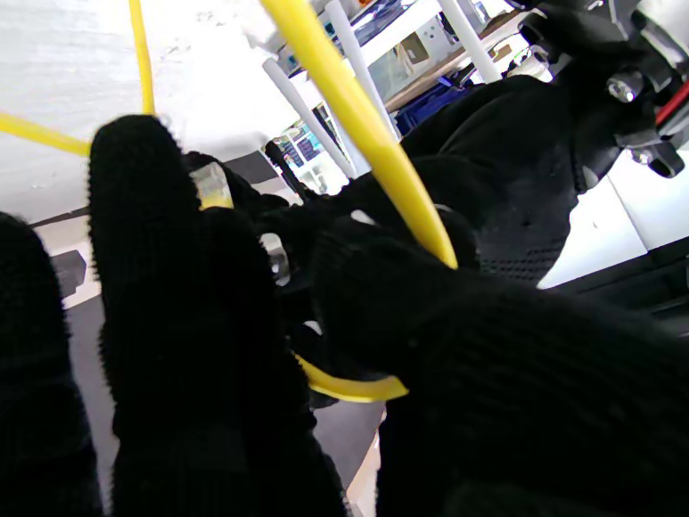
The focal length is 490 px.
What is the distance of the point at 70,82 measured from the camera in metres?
0.29

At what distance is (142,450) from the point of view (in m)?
0.08

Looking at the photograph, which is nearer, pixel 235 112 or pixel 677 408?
pixel 677 408

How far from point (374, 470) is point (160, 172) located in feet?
2.77

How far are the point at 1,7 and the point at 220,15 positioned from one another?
16.6cm

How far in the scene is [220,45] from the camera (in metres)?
0.39

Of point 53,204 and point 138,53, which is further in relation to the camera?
point 53,204

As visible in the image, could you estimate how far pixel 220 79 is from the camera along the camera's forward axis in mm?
465

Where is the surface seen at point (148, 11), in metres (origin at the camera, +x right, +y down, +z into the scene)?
(-0.114, -0.143, 0.272)

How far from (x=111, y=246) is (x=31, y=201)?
44.9 cm

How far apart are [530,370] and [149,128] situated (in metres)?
0.07

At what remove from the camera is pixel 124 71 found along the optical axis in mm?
320

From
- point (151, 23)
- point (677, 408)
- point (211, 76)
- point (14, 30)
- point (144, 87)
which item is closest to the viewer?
point (677, 408)

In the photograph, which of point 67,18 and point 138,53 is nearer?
point 67,18

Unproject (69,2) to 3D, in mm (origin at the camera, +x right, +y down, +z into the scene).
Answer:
(-131, -122, 221)

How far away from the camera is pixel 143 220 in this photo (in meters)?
0.08

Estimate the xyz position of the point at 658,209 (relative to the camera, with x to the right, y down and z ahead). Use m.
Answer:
(2.220, -0.345, 3.659)

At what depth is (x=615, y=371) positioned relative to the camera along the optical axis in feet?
0.18

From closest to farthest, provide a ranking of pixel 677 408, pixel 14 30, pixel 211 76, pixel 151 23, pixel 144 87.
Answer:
1. pixel 677 408
2. pixel 14 30
3. pixel 151 23
4. pixel 144 87
5. pixel 211 76

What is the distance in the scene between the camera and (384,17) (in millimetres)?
487

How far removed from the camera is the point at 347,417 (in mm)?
850

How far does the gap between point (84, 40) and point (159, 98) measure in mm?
152
